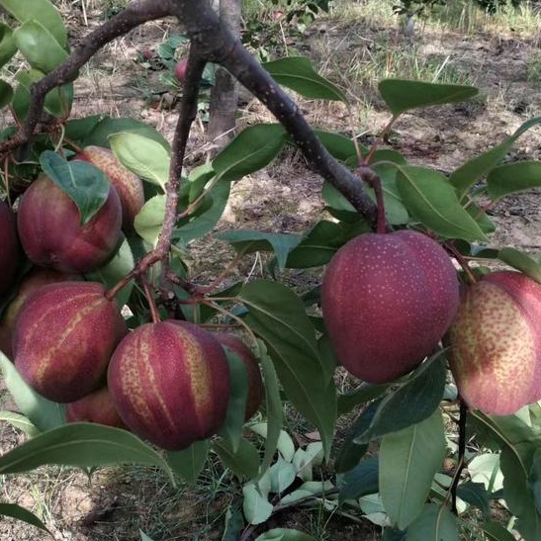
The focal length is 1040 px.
From this photo, how wide is the red pear at pixel (388, 303)? Measure in millimetres. Number only.
=> 72
Please tell me the depth of the green leaf at pixel (74, 451) as seen from the camera. Measure in millimetres. Number only.
=> 473
